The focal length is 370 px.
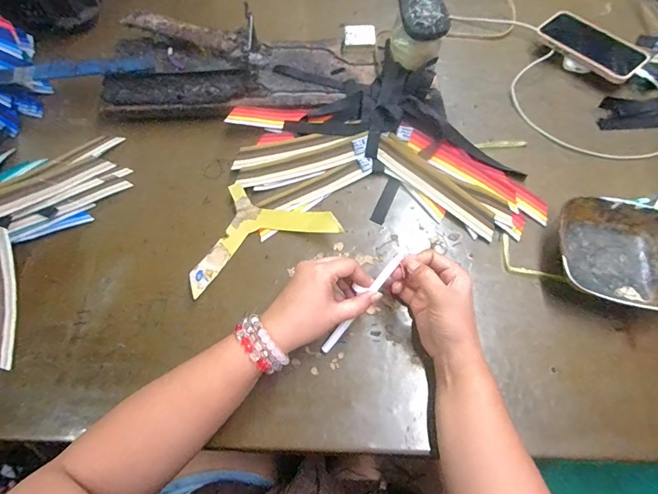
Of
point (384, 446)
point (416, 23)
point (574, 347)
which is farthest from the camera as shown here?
point (416, 23)

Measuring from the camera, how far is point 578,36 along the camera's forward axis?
596 millimetres

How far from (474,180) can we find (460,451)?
32.3 cm

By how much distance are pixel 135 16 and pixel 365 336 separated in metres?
0.640

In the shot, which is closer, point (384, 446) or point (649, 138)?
point (384, 446)

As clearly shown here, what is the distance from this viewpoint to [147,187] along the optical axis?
0.524 meters

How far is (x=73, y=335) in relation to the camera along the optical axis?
1.395 feet

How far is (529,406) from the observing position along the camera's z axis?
0.383 m

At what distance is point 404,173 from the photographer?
0.508 m

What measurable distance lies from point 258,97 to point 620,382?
56.7cm

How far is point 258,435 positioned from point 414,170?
373mm

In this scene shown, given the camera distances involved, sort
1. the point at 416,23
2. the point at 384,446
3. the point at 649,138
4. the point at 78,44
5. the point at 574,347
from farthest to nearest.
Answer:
the point at 78,44 → the point at 649,138 → the point at 416,23 → the point at 574,347 → the point at 384,446

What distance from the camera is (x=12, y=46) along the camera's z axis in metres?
0.629

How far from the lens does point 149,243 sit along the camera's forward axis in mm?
482

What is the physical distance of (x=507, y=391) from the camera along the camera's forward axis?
39.1 centimetres

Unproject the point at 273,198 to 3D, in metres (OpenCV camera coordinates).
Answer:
(-0.077, -0.067, 0.503)

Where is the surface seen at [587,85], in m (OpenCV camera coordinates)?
(0.400, -0.250, 0.594)

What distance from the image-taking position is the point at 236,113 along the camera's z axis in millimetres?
548

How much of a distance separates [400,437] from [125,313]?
342 millimetres

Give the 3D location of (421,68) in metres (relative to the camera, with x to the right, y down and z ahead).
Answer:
(0.128, -0.249, 0.522)

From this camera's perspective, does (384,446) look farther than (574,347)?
No

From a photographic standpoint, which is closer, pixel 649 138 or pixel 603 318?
pixel 603 318

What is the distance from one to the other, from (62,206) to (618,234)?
0.717 meters
